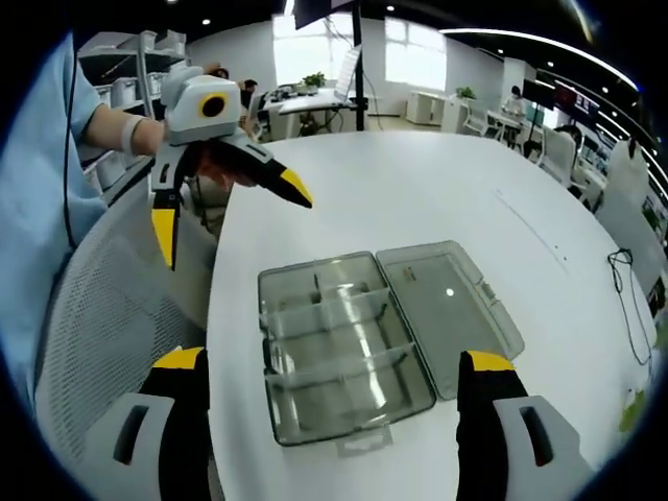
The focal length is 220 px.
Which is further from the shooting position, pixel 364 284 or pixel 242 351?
pixel 364 284

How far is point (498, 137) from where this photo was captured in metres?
2.20

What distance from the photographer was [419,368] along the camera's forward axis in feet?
0.47

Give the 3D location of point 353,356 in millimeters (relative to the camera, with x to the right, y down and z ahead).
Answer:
(17, 94, 189)

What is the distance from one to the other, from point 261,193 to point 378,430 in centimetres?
41.8

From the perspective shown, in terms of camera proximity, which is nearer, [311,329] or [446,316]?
[446,316]

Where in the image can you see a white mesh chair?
(115, 314)

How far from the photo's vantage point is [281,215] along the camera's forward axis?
1.145 feet

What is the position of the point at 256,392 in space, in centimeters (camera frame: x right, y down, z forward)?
(-7.2, 12.6, 16.4)

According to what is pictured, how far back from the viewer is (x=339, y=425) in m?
0.14

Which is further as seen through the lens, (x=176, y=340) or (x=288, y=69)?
(x=288, y=69)

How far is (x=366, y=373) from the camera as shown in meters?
0.18

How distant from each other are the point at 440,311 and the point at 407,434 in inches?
4.71

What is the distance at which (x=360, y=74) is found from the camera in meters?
0.68

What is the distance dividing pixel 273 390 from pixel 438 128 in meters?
4.72

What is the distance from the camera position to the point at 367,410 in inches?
5.97

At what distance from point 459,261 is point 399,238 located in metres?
0.10

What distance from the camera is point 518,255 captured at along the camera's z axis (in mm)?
264
